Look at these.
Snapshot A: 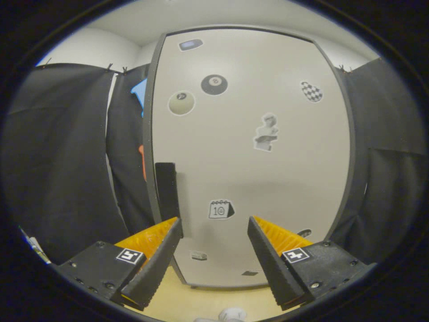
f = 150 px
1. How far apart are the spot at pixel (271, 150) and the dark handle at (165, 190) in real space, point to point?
181 millimeters
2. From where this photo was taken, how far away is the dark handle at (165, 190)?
220 millimeters
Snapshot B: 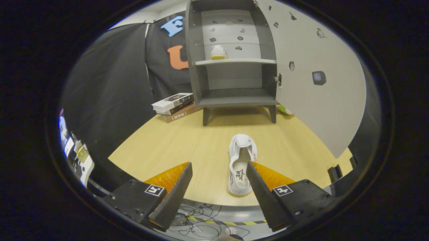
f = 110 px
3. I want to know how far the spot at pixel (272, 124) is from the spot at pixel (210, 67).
532 millimeters
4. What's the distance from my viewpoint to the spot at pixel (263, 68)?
536 millimeters
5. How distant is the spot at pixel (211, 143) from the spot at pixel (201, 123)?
190 millimeters
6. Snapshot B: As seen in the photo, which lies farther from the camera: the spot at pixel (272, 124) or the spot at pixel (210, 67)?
the spot at pixel (210, 67)
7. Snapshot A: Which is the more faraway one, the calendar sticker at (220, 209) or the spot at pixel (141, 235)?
the calendar sticker at (220, 209)
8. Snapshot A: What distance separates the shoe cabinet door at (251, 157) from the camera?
218 millimeters
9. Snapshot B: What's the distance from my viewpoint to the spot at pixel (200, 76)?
454 millimeters
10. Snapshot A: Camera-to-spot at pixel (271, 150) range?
213 millimeters
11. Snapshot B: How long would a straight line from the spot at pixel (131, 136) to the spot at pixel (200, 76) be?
545 millimeters
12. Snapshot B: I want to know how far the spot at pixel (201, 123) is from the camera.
567 millimeters
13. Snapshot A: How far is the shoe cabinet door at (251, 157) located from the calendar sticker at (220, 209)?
111 millimeters
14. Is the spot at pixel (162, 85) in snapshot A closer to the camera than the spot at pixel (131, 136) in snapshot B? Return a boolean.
true
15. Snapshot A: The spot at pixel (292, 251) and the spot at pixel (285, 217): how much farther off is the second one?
161 millimeters
